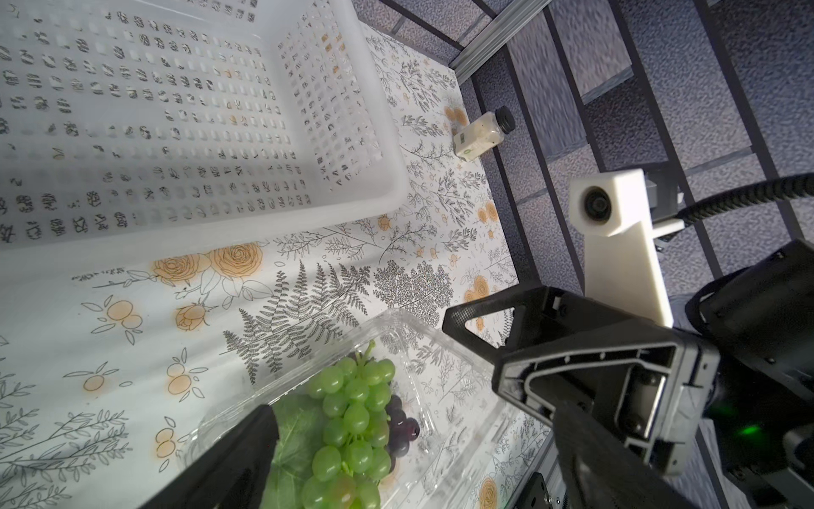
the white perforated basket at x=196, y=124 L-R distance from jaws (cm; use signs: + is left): +18.6
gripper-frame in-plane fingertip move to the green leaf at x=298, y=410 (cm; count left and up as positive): +8.5, -10.8
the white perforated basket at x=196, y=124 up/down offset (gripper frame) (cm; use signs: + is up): +6.9
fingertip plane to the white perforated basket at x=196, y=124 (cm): 20.6
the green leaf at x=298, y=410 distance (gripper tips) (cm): 15.8
